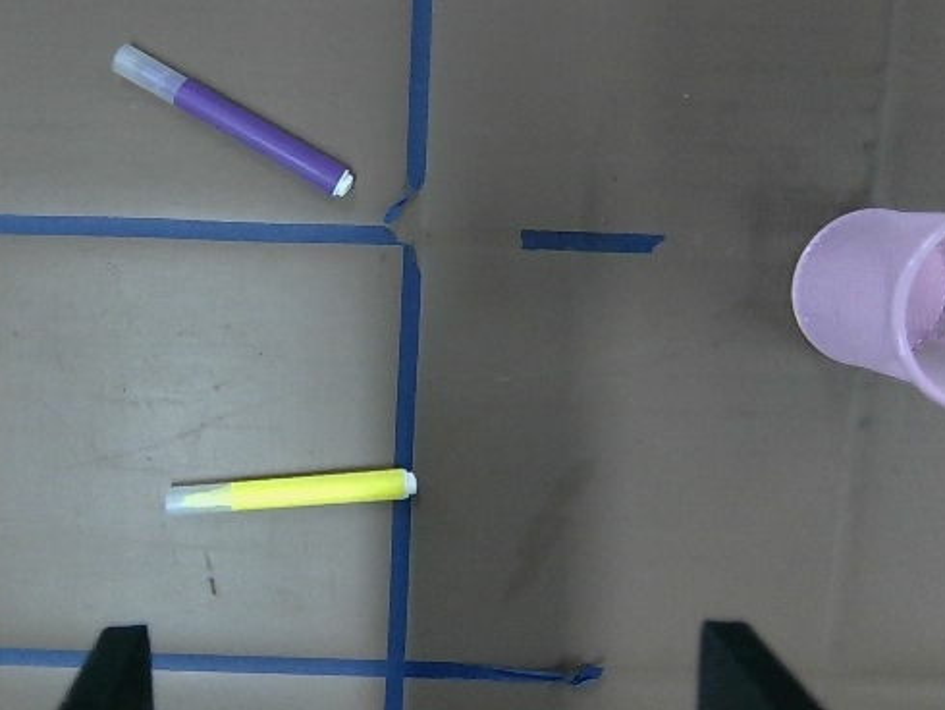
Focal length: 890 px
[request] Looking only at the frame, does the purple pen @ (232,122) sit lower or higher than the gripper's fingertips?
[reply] higher
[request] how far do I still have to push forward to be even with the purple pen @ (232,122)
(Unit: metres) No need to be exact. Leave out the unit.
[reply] 0.30
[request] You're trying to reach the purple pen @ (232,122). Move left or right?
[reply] left
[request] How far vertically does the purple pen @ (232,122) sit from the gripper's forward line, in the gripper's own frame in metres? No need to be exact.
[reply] 0.12 up
